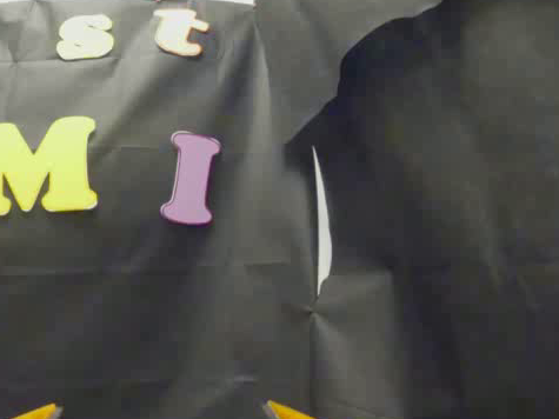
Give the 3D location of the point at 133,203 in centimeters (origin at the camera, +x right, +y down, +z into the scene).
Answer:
(-41.4, -2.7, 103.4)

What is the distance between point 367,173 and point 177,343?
29.95 inches

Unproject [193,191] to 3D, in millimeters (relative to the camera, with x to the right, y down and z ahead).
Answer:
(-250, -63, 1099)

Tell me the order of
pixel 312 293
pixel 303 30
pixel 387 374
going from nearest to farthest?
pixel 387 374 < pixel 303 30 < pixel 312 293

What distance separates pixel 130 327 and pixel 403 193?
835 mm

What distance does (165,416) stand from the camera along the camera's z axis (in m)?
0.97

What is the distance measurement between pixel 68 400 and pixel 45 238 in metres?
0.58

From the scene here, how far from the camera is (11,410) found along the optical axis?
776 mm

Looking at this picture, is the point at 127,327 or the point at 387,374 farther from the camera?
the point at 127,327

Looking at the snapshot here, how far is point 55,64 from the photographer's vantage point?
1.01m

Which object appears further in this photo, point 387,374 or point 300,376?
point 300,376

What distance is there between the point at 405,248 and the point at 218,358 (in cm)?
68.5

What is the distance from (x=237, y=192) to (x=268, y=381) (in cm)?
66.2

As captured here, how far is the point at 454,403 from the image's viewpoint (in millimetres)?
556

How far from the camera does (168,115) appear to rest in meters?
1.13

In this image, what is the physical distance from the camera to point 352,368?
0.80 metres

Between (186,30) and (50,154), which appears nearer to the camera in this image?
(50,154)

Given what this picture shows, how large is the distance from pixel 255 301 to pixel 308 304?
15.6 centimetres

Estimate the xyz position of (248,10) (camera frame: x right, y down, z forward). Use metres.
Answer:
(-0.051, -0.938, 1.347)

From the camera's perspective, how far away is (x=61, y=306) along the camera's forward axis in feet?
2.97

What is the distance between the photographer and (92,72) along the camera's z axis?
1058mm

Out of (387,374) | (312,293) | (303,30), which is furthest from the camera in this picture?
(312,293)

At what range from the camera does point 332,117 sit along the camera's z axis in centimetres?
93.4
